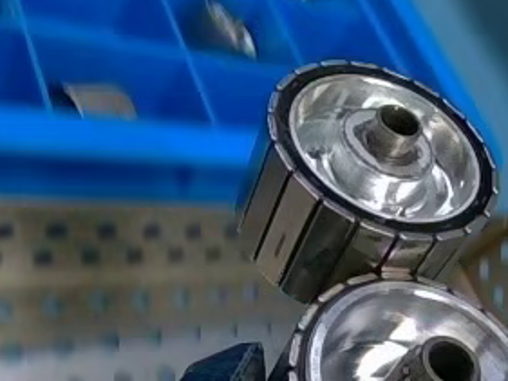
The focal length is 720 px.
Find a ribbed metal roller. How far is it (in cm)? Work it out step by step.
Position in the image: (371, 172)
Endpoints: (253, 157), (481, 227)
Apparent size = sqrt((481 - 253)^2 + (227 - 157)^2) = 239 px
True size: about 3.4 cm
Depth = focal length * true size / apparent size = 720 * 3.4 / 239 = 10.2 cm
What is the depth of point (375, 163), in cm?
9.9
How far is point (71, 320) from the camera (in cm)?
22.0
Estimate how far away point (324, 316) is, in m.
0.088
